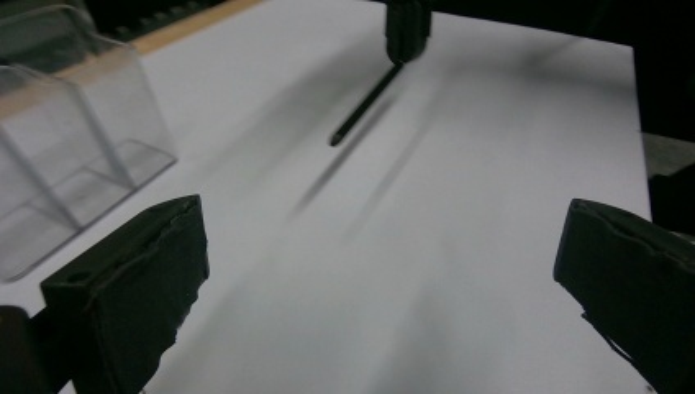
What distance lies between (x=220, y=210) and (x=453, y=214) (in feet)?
0.508

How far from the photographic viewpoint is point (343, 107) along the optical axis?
33.0cm

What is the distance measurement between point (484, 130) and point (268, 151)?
18.3 cm

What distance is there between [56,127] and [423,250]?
0.708 ft

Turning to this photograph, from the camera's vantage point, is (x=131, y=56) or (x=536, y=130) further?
(x=536, y=130)

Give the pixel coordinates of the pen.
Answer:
[366, 102]

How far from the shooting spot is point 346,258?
21.0cm

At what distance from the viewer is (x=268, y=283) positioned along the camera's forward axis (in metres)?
0.198

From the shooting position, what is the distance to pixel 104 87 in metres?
0.206

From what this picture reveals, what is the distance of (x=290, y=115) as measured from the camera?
32.1cm

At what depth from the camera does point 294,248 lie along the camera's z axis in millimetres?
215

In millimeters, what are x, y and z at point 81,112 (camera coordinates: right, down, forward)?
(-151, -48, 199)

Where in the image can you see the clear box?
[66,148]

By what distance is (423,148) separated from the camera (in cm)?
28.7

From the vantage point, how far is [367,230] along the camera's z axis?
225 millimetres

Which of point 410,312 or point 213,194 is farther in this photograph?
point 213,194

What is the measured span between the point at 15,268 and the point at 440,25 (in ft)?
1.636

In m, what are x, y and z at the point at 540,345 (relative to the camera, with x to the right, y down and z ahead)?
(0.094, 0.072, 0.173)

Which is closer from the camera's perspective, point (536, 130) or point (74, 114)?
point (74, 114)
